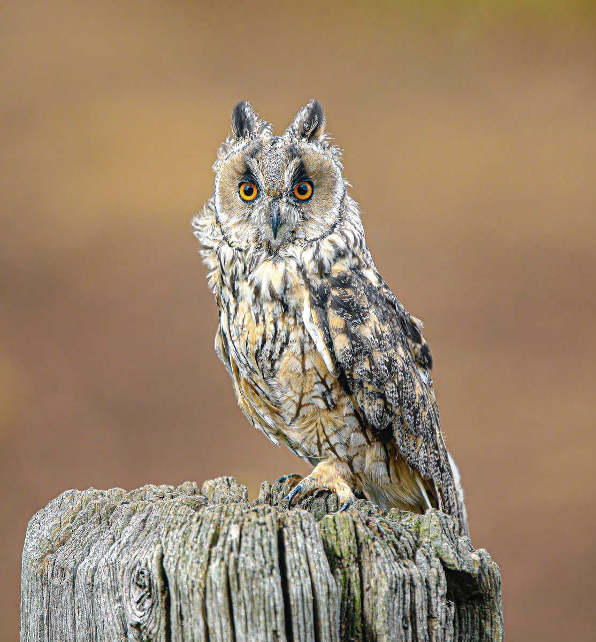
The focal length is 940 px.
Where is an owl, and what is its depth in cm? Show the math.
Pixel: (320, 321)
Edges: (234, 109), (397, 507)
Span in the image = sqrt((397 - 234)**2 + (507 - 109)**2) = 430 px
Physical span ~ 30.0 cm
Distance from the camera = focal length * physical span / span in the image = 940 * 30.0 / 430 = 65.6 cm
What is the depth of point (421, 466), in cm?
67.0
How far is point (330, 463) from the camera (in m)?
0.667
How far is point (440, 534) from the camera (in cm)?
49.1
